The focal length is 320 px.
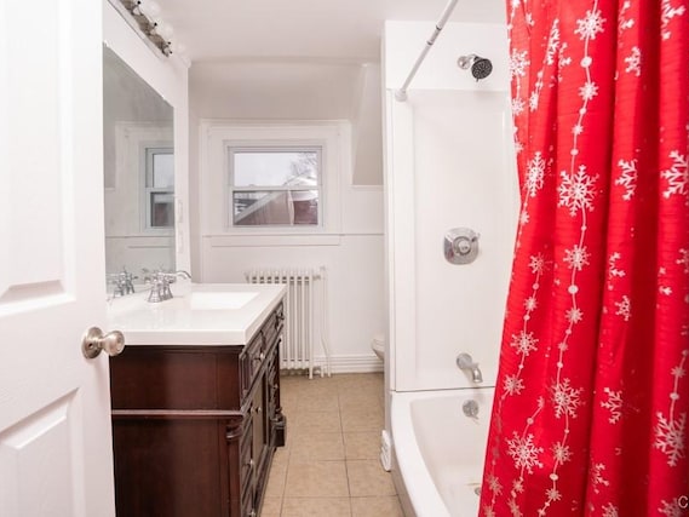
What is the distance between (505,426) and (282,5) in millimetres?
1739

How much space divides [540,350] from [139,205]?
1562 millimetres

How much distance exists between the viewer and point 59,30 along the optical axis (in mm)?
578

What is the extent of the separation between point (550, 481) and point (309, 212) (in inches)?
98.3

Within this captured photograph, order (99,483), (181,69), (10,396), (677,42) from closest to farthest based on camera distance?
(677,42) < (10,396) < (99,483) < (181,69)

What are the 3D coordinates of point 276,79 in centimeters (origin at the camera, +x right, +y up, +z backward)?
(-43, 114, -204)

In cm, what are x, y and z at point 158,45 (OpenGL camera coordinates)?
(-88, 100, -149)

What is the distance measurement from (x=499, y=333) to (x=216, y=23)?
2.05 meters

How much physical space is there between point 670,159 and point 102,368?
1017 millimetres

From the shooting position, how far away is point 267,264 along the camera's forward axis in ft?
8.93

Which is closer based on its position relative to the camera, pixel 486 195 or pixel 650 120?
pixel 650 120

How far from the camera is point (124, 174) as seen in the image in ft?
4.24

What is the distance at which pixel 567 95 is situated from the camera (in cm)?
49

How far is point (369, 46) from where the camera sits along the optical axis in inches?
67.6

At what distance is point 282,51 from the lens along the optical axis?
1.74 metres

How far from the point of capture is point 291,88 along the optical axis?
7.11 ft

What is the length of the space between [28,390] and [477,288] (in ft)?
5.27

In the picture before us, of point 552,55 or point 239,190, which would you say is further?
point 239,190

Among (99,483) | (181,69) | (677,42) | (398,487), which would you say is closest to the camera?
(677,42)

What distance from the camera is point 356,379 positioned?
2.66 metres

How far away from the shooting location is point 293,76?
79.3 inches

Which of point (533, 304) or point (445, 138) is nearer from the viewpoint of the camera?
point (533, 304)

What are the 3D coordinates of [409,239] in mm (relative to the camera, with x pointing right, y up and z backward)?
(311, 93, -1543)
